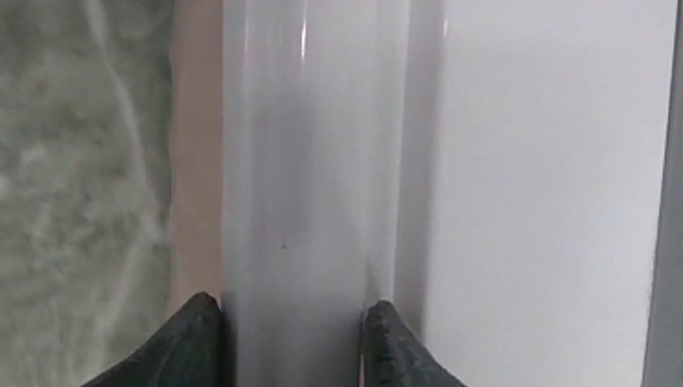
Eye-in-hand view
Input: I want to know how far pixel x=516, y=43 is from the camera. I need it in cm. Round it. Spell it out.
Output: Fifteen centimetres.
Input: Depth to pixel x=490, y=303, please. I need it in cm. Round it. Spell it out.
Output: Fifteen centimetres.
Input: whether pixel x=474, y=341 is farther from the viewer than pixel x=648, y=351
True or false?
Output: False.
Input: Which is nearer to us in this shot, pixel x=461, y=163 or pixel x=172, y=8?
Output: Pixel x=461, y=163.
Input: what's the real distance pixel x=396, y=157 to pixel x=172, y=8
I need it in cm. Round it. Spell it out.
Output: Sixteen centimetres.
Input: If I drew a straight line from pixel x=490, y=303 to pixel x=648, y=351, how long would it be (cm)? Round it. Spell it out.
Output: Five centimetres.
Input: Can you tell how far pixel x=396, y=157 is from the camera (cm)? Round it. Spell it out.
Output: Fourteen centimetres.
